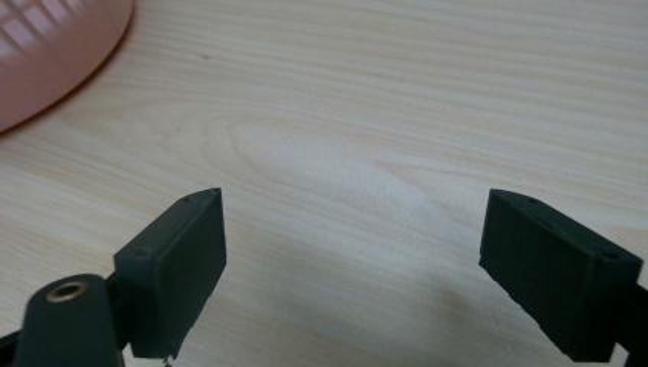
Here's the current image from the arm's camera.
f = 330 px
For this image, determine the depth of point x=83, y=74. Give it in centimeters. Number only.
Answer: 17.2
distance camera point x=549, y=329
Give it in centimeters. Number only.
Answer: 7.0
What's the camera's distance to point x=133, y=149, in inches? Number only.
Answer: 6.1
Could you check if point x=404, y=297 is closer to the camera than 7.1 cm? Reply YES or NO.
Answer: NO.
